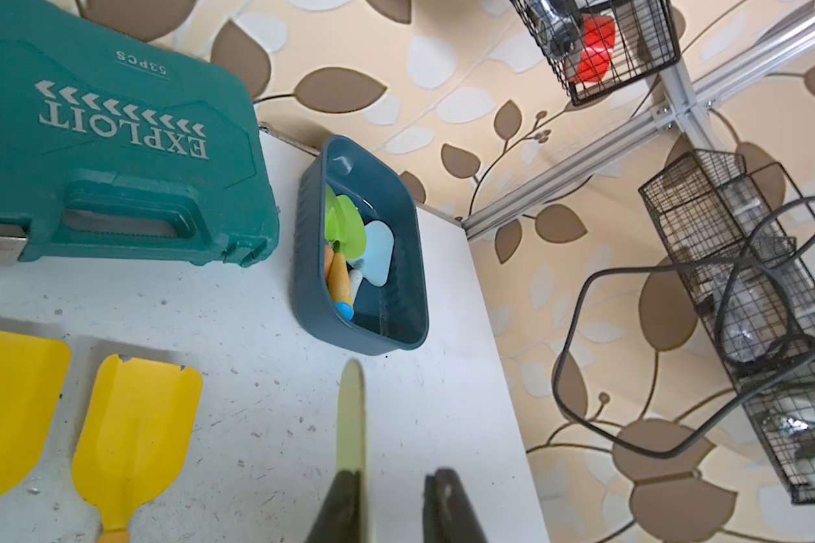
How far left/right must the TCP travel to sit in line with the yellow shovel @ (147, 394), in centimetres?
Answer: 17.6 cm to the left
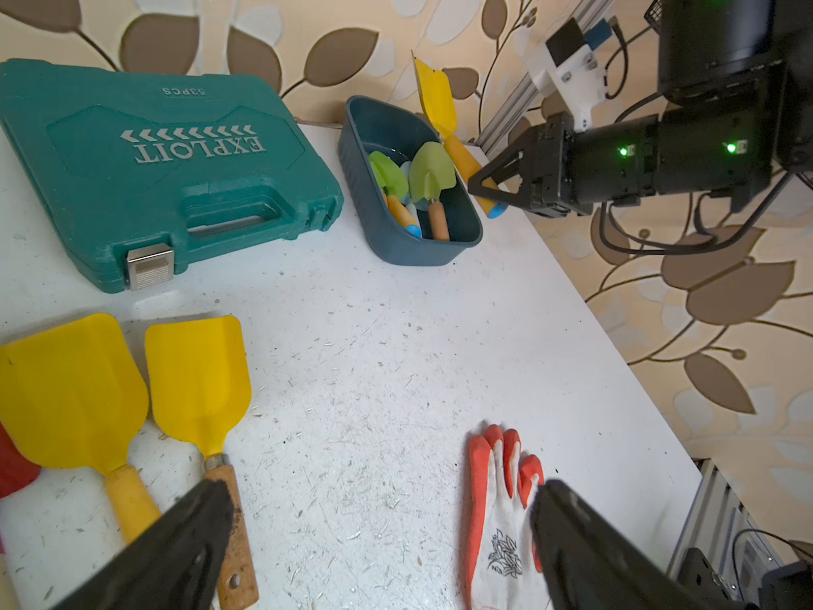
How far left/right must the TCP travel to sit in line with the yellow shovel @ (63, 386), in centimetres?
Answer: 21.1 cm to the left
